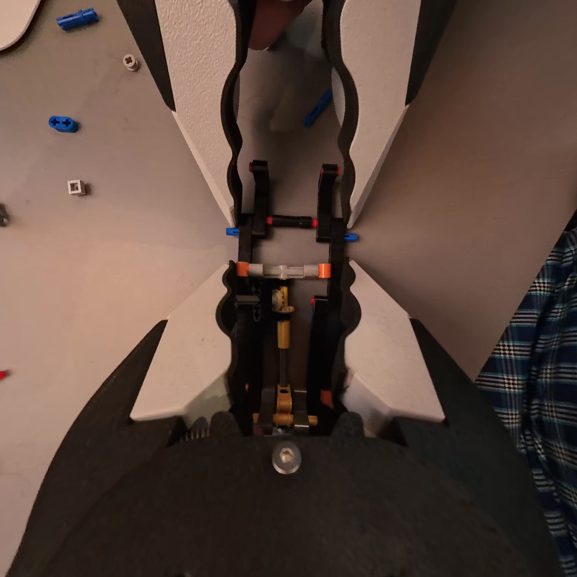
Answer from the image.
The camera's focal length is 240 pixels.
Operator: Give me the depth of the grey bush at (130,62).
A: 76mm B: 304mm C: 152mm D: 606mm
Robot: C
Operator: Let me know the depth of the spot at (108,323).
A: 343mm B: 33mm C: 72mm D: 157mm
Robot: D
Operator: At what distance from the camera does the yellow shaft at (283,335) appear?
A: 144mm B: 409mm C: 85mm D: 242mm
Robot: A
Operator: I want to know how far the yellow shaft at (283,335) is from the spot at (374,202).
A: 100mm B: 62mm
Robot: A
Operator: what depth is the plaid sleeve at (530,374) at
A: 72mm B: 311mm C: 150mm D: 35mm
Robot: C
Operator: what depth is the blue pin at (318,107) at
A: 77mm B: 276mm C: 146mm
Robot: C
